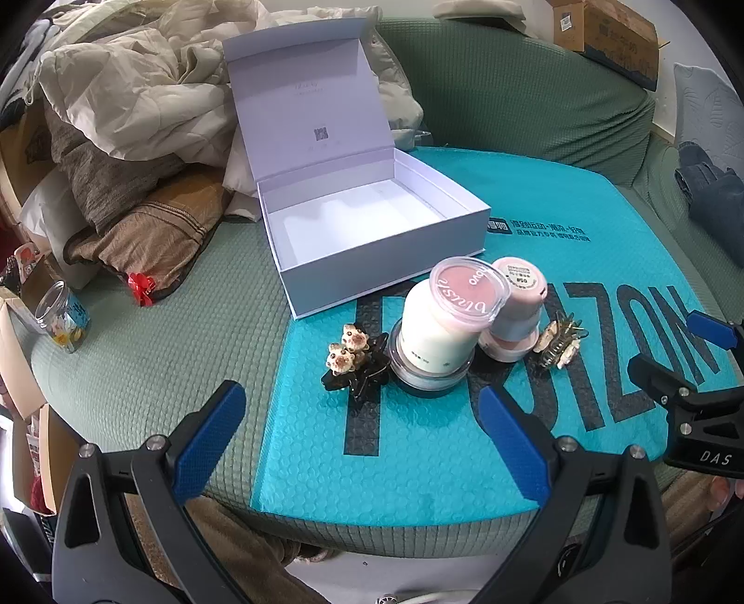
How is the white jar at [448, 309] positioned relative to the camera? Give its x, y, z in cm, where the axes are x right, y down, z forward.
(4.7, 0.6, 15.3)
